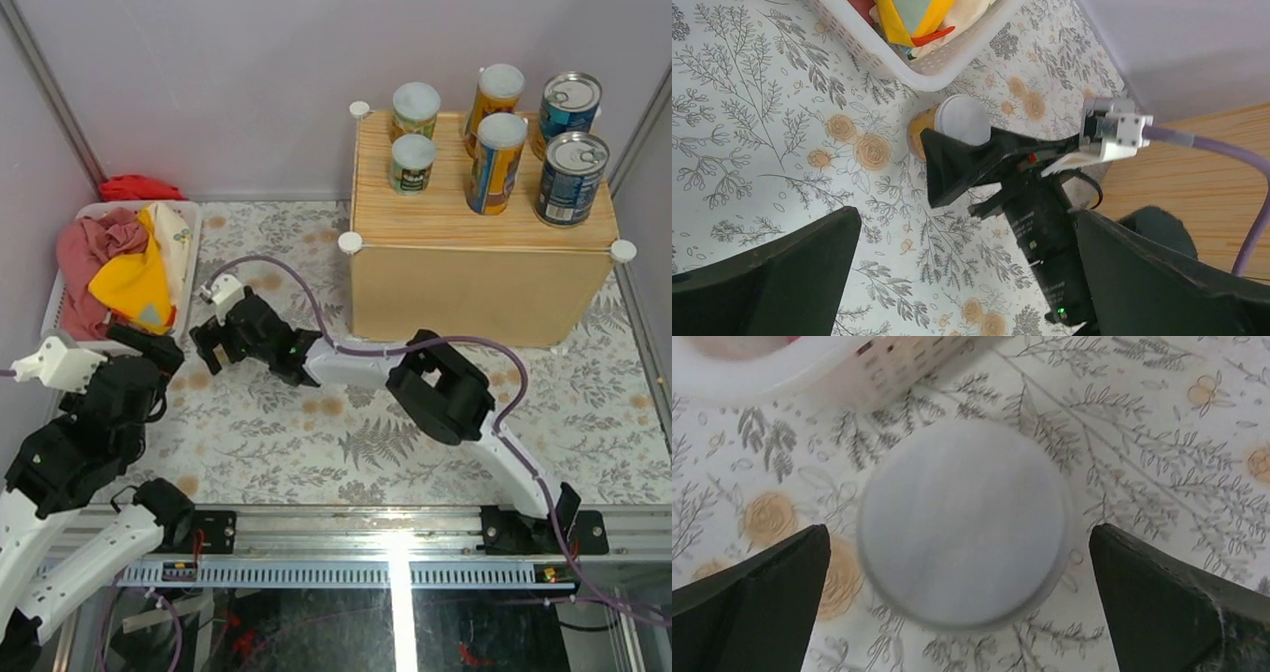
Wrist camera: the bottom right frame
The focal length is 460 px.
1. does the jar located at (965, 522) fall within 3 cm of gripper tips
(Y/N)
Y.
